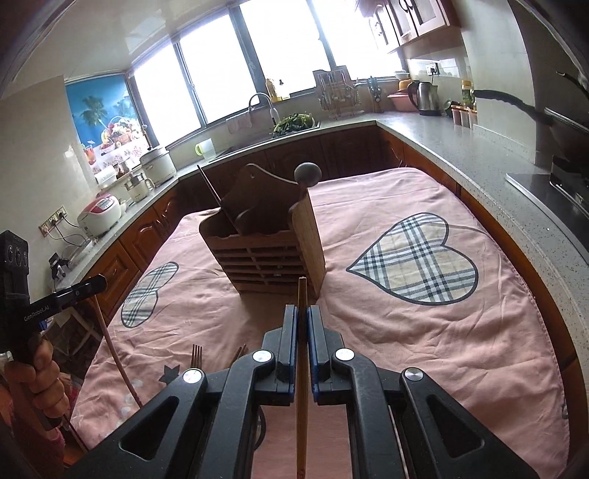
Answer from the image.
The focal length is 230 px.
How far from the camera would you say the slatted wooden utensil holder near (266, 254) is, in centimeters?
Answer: 28.8 cm
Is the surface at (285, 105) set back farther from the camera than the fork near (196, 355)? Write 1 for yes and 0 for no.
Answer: 1
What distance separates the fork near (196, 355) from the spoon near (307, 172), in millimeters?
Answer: 300 mm
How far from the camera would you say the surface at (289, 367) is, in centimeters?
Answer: 7.5 cm
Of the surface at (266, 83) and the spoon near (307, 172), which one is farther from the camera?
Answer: The surface at (266, 83)
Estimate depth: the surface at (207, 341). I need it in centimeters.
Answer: 30.3 cm
